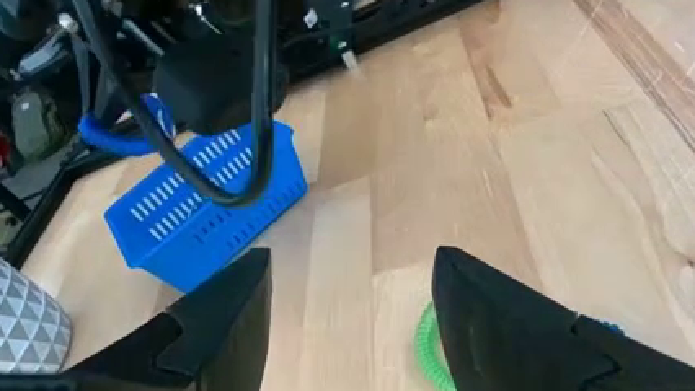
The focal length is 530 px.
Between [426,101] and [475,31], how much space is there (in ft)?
0.343

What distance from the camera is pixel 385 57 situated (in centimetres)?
54.5

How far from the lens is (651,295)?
0.823 ft

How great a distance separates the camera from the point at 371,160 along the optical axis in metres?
0.426

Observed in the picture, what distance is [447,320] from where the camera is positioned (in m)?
0.099

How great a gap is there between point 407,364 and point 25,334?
0.298 meters

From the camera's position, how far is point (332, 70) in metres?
0.582

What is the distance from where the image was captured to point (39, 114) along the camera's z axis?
3.225m

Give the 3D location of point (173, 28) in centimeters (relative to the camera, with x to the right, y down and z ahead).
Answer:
(-8.6, -8.3, 25.3)

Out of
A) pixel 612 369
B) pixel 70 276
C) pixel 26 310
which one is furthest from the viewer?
pixel 70 276

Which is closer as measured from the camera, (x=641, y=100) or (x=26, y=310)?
(x=641, y=100)

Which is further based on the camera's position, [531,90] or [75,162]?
[75,162]

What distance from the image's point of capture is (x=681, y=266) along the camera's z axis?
0.836 ft

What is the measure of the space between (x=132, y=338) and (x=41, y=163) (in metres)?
3.784

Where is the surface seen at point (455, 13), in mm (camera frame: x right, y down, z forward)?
(110, -186, 544)

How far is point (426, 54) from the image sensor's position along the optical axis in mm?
510

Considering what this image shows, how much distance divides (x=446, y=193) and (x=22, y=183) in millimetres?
3515

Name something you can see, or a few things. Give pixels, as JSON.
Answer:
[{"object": "green keychain", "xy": [429, 351]}]
